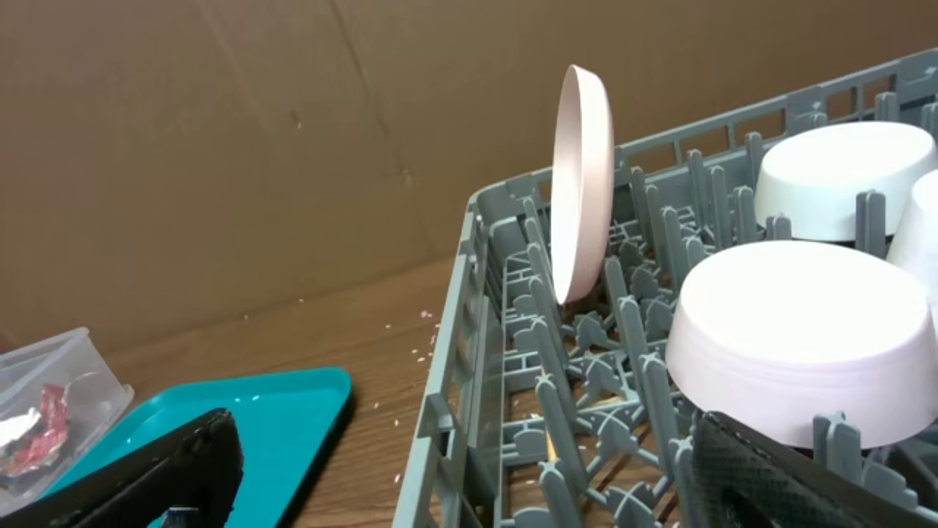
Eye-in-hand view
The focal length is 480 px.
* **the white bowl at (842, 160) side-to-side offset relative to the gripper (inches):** 10.2 right
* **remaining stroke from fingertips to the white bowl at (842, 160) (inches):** 10.1
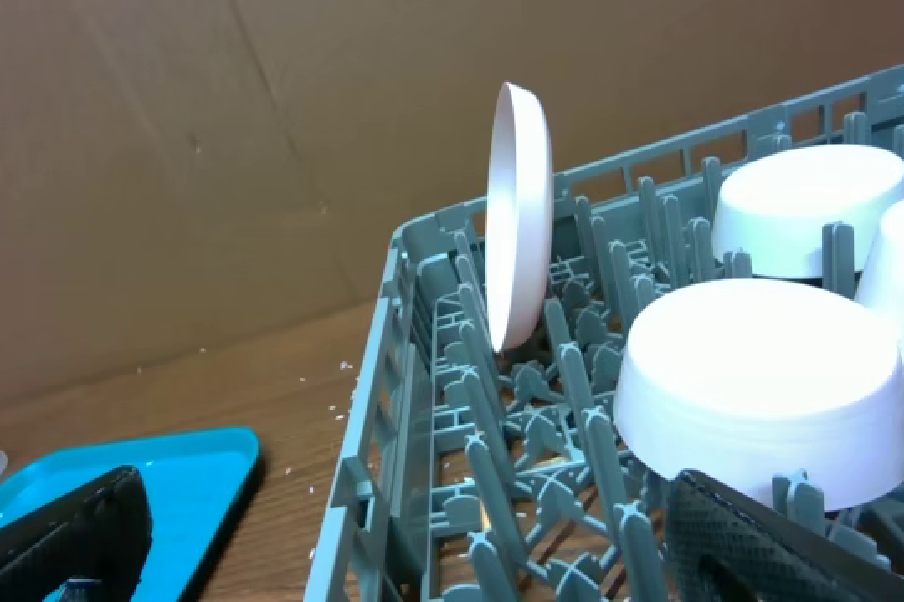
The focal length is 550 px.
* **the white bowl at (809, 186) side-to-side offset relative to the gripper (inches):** 9.8 right
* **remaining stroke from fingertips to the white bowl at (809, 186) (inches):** 10.3
